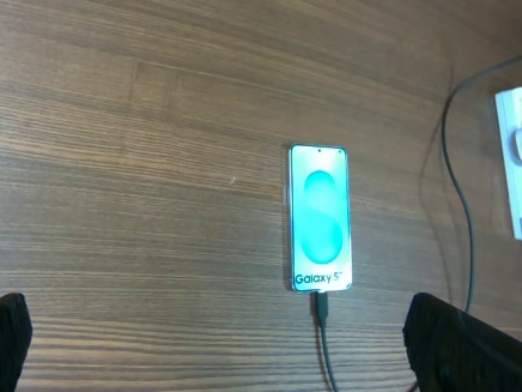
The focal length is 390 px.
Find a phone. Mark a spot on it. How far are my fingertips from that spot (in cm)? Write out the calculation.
Where the fingertips would meet: at (217, 314), depth ≈ 9.5 cm
Phone: at (320, 206), depth ≈ 39.3 cm
Forward = object depth − fingertip depth = 39.3 − 9.5 = 29.8 cm
Right of the fingertips ≈ 10.1 cm
Down from the fingertips ≈ -0.4 cm
Straight-line distance = √(forward² + right² + down²) = √(29.8² + 10.1² + (-0.4)²) = 31.5 cm
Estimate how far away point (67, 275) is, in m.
0.305
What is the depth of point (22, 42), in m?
0.314
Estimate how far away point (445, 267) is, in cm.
46.2
